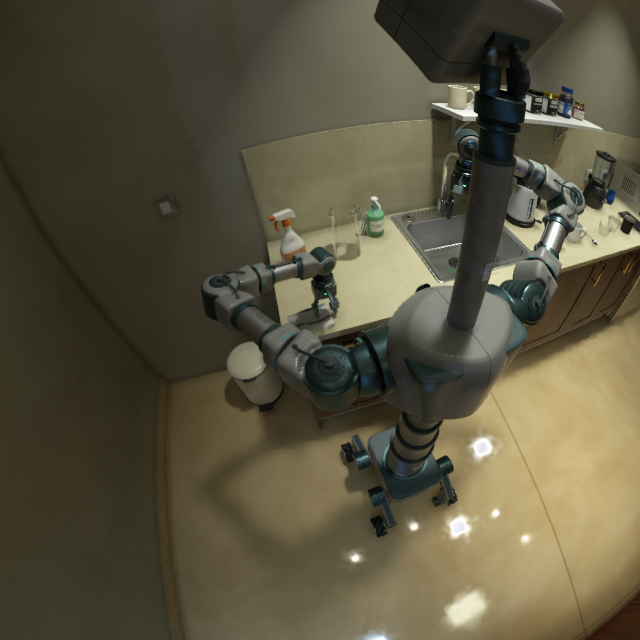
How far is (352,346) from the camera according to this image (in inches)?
44.30

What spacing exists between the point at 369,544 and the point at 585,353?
1.978 meters

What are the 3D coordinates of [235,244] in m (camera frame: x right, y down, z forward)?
(-0.397, -0.355, 1.412)

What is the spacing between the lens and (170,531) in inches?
55.16

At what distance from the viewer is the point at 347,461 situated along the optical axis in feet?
5.077

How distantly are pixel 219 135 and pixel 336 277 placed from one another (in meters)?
0.732

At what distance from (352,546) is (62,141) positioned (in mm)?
2256

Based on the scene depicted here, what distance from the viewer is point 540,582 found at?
92.9cm

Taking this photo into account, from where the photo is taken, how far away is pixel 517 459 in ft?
4.657

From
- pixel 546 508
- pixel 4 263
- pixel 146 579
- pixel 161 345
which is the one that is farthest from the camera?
pixel 161 345

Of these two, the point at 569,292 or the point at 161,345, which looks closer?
the point at 569,292

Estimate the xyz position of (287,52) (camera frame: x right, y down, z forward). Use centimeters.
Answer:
(-11.6, -95.8, 83.5)

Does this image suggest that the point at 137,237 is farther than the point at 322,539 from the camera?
No

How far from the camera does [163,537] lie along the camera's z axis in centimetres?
131.3

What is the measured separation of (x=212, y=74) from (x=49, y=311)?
46.97 inches

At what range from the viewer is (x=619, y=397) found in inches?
57.12

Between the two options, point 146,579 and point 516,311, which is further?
point 146,579

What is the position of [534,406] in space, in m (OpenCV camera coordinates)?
(1.340, 0.540, 1.595)

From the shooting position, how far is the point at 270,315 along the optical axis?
1.814m

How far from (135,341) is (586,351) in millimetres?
3122

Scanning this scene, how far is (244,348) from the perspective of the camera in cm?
172.2

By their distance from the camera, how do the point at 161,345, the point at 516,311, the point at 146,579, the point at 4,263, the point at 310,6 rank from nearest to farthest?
the point at 516,311, the point at 310,6, the point at 4,263, the point at 146,579, the point at 161,345

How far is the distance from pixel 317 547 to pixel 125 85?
2.198 m
